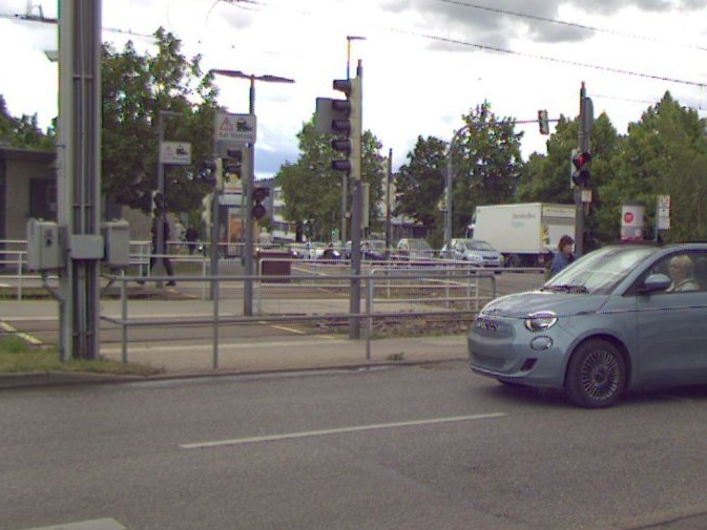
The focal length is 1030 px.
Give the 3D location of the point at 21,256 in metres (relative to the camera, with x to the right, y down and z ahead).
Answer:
(-3.51, -0.09, 11.17)

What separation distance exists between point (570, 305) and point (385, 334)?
527 cm

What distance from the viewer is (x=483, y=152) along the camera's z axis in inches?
3013

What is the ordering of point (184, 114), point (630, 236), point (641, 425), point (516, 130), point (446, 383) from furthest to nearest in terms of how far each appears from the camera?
point (516, 130) > point (630, 236) > point (184, 114) > point (446, 383) > point (641, 425)

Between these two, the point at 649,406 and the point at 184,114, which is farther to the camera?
the point at 184,114

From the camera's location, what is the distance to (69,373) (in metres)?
10.3

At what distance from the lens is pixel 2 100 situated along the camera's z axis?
62.7 m

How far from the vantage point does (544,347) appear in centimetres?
981

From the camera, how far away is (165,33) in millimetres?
33208

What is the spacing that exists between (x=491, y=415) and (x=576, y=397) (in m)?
1.37

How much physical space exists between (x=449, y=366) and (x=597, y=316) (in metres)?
2.21

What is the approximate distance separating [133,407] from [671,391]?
5.03 metres

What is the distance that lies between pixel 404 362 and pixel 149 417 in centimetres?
404

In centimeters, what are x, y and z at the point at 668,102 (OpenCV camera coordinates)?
(1926, -956, 6206)

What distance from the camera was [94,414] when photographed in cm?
825

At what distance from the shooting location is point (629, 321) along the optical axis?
31.3ft

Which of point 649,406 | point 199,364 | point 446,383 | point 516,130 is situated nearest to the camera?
point 649,406

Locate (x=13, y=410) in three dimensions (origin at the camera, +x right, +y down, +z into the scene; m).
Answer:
(-2.72, 1.12, 8.46)

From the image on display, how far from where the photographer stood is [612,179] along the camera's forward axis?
77.0 m

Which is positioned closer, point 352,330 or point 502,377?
point 502,377

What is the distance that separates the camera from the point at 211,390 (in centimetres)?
955

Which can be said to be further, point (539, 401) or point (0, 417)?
point (539, 401)

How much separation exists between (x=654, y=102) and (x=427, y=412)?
5759cm
